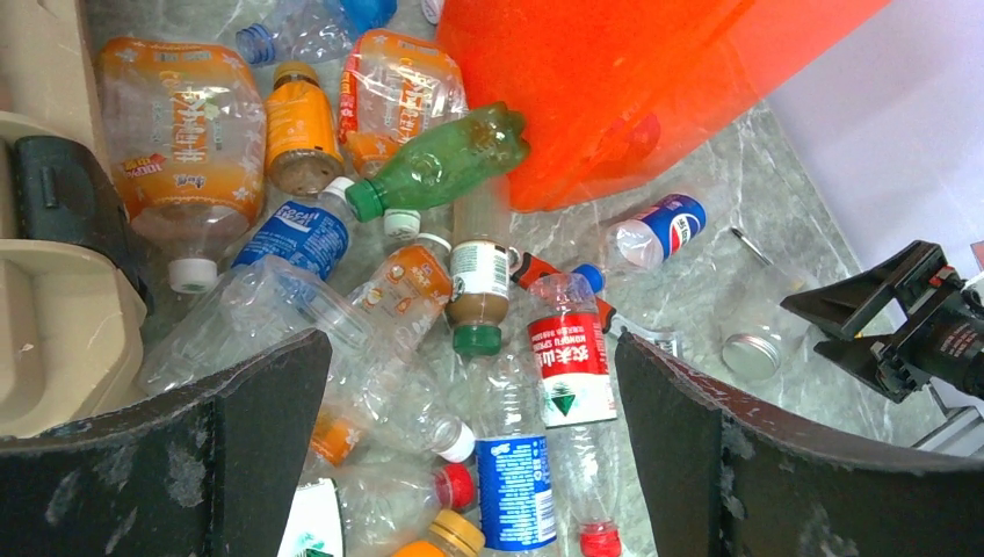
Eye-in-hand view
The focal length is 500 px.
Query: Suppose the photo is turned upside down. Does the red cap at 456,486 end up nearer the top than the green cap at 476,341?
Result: yes
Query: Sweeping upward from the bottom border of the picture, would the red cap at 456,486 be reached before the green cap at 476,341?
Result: yes
